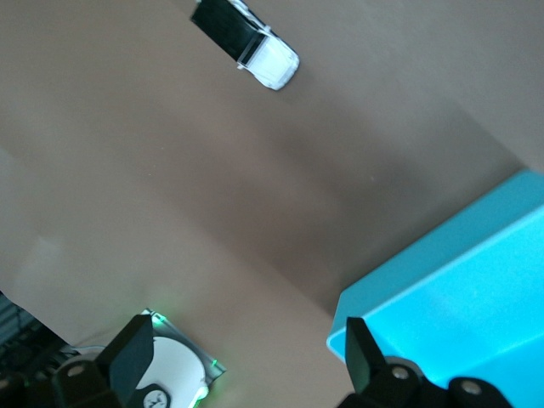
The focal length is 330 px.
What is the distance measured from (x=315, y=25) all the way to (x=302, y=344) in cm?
48.2

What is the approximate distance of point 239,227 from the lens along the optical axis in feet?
1.649

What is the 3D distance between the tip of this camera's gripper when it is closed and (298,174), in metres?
0.306

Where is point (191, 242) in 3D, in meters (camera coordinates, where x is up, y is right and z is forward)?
(-0.061, -0.134, 0.534)

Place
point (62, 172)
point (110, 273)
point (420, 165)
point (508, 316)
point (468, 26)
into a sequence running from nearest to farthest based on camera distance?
1. point (468, 26)
2. point (420, 165)
3. point (508, 316)
4. point (62, 172)
5. point (110, 273)

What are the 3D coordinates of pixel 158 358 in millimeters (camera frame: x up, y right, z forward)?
(-276, -209, 590)

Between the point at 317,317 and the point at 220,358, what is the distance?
0.731ft

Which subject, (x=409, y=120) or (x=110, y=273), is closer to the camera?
(x=409, y=120)

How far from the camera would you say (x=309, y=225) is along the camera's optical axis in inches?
18.64

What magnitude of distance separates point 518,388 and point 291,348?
323mm

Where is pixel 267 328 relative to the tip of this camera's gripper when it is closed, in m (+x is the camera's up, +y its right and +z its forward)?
(-0.153, -0.001, 0.403)

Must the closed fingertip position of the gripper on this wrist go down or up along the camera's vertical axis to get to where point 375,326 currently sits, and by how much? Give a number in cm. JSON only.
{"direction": "down", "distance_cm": 13.0}

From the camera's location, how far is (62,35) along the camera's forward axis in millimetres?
451

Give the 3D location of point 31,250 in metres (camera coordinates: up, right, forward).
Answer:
(-0.087, -0.473, 0.633)

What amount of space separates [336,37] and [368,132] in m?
0.116

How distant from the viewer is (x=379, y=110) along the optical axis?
1.295 feet

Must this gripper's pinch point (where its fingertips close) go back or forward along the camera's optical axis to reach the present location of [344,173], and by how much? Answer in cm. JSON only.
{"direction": "forward", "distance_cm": 27.0}

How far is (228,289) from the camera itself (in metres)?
0.554

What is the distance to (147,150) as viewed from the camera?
48.8 centimetres

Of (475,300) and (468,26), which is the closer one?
(468,26)

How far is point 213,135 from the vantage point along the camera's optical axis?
45.6 centimetres

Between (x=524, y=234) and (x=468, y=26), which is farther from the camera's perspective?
(x=524, y=234)

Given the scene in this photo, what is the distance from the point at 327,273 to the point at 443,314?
0.578 ft

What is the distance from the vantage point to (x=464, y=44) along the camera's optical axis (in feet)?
1.150

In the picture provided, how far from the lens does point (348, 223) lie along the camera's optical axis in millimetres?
459

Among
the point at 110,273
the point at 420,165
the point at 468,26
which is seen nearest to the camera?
the point at 468,26

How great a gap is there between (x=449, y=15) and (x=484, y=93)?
0.093 metres
